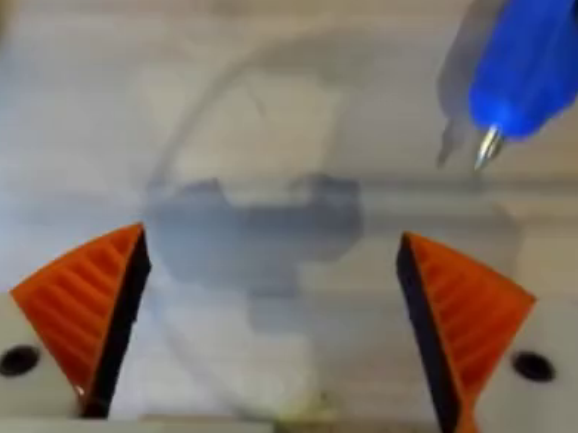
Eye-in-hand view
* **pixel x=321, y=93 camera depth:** 27.6 cm.
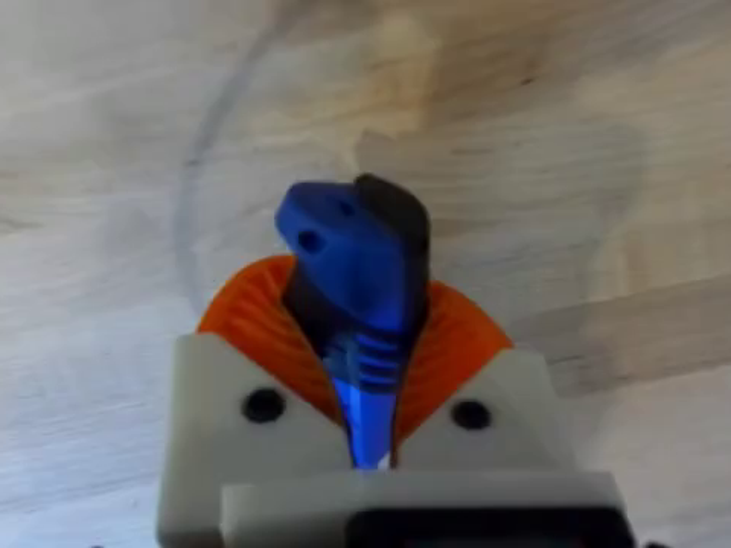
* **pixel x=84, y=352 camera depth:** 26.9 cm.
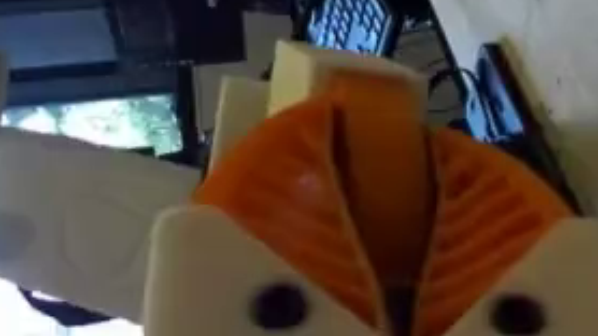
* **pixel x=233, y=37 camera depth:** 205.7 cm.
